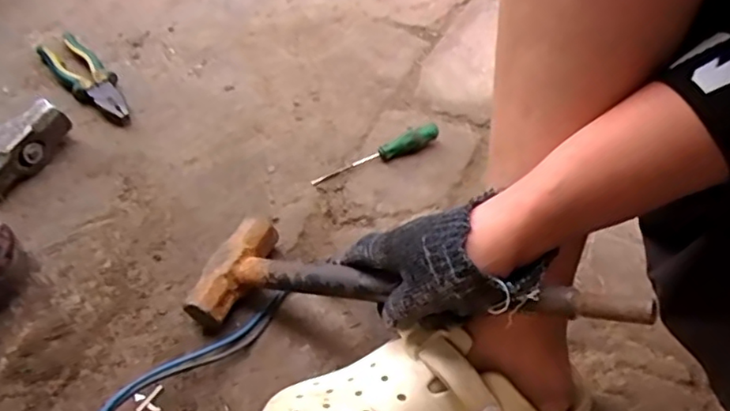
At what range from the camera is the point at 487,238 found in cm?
34.1

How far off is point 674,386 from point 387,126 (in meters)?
0.379

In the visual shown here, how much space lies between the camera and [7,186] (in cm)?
61.7

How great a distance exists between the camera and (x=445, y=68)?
29.26 inches

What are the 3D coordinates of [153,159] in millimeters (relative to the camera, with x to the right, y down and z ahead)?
(-229, -50, 653)

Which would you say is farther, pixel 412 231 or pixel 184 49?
pixel 184 49

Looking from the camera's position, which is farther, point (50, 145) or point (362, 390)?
point (50, 145)

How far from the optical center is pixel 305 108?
700mm

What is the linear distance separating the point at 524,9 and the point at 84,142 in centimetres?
52.3

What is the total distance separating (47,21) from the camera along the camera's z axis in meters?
0.816

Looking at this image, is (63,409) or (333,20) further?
(333,20)

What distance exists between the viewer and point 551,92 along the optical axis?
35.7cm

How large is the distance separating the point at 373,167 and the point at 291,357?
0.230m

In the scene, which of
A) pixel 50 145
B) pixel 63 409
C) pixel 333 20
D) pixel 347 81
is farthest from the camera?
pixel 333 20

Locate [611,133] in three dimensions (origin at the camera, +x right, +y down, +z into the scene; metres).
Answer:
(0.137, -0.040, 0.335)

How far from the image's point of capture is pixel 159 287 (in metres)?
0.555

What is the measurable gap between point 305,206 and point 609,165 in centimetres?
34.1

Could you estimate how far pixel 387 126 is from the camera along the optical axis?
68.0cm

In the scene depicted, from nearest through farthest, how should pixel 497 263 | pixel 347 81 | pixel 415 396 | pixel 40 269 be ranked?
pixel 497 263, pixel 415 396, pixel 40 269, pixel 347 81

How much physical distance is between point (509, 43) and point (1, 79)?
0.654m

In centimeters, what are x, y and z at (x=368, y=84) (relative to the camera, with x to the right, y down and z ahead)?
(0.4, -14.4, 72.2)

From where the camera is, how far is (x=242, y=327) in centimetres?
52.3

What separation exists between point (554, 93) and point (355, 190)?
29.7cm
